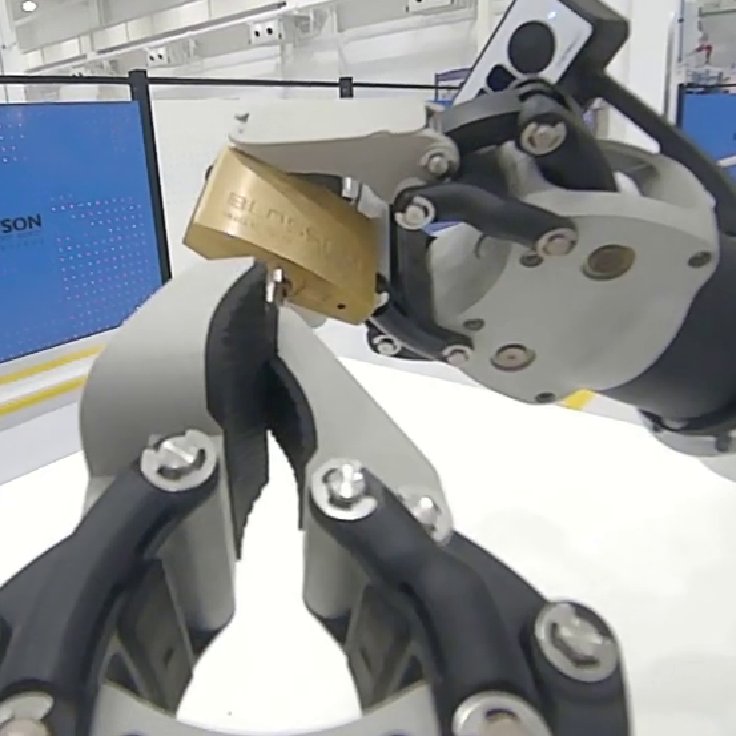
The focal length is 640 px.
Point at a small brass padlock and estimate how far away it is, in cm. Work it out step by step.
Location: (300, 228)
Opposite edges: (202, 192), (375, 279)
Apparent span = sqrt((375 - 202)^2 + (279 - 192)^2) = 194 px
Real span: about 5.0 cm
Distance = focal length * real span / apparent span = 640 * 5.0 / 194 = 16.5 cm
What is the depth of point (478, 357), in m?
0.188
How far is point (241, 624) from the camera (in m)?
0.383
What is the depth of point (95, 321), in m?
2.625
